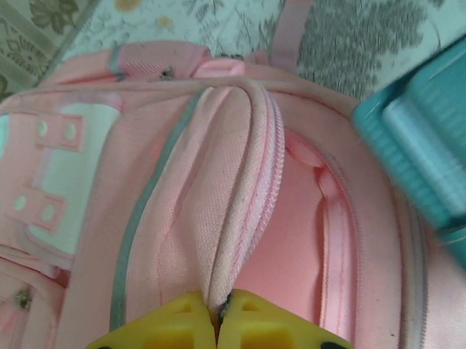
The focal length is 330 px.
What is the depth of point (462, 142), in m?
0.085
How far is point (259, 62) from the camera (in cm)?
31.5
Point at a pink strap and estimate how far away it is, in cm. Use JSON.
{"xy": [290, 28], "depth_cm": 31.5}
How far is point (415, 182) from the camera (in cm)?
9.3
